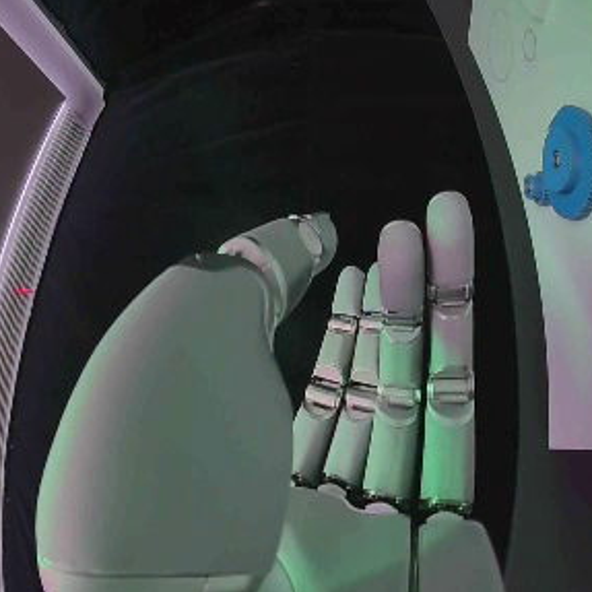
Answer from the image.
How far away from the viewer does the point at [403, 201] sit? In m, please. Approximately 0.736 m
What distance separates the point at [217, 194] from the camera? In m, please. Approximately 0.850 m
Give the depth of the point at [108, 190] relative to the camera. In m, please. Approximately 0.986 m
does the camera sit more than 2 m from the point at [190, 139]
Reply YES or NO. NO
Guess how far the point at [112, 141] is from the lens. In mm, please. Approximately 1082 mm
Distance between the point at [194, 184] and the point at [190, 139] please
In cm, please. Approximately 19.2 cm
